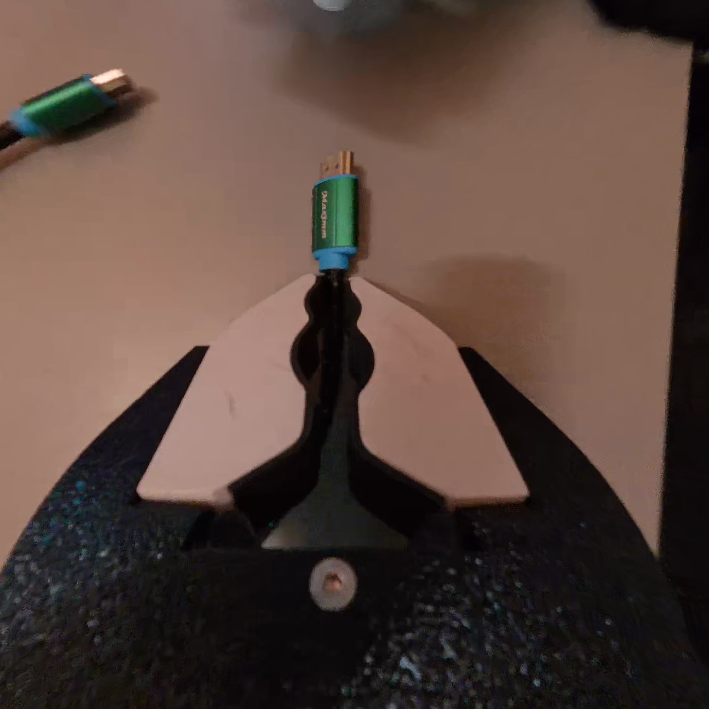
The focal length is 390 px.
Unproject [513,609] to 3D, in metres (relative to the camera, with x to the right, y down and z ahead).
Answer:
(0.019, 0.030, 0.051)

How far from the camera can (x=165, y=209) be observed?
0.141 metres

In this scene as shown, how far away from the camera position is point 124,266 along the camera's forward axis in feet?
0.463

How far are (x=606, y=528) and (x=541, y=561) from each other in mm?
13

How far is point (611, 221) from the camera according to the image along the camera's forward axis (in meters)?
0.152

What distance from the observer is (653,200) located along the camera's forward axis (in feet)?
0.502

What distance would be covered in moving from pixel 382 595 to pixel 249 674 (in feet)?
0.055

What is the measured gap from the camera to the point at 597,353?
0.500 feet

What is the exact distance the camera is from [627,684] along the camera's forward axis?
4.7cm

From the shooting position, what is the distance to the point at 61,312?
0.140 meters

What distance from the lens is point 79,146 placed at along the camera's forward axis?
0.139m

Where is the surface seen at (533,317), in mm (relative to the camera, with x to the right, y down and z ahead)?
(67, -16, 151)

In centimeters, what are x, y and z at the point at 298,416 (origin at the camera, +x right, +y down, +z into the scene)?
(-1.1, 1.1, 7.7)

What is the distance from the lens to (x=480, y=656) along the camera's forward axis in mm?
48

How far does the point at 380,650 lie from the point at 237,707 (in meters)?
0.016
